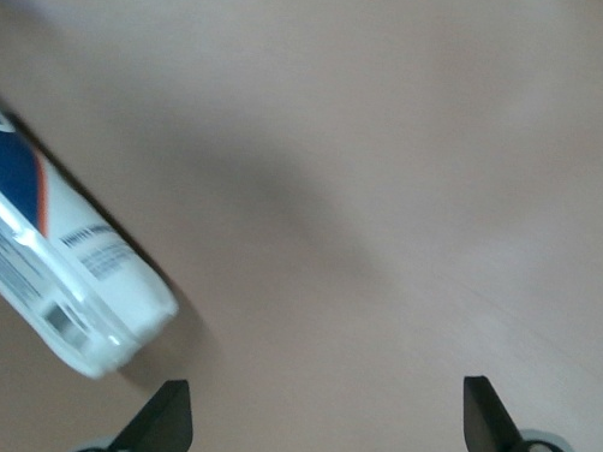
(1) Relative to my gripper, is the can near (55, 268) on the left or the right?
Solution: left
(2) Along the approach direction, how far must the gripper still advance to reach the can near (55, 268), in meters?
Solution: 0.116
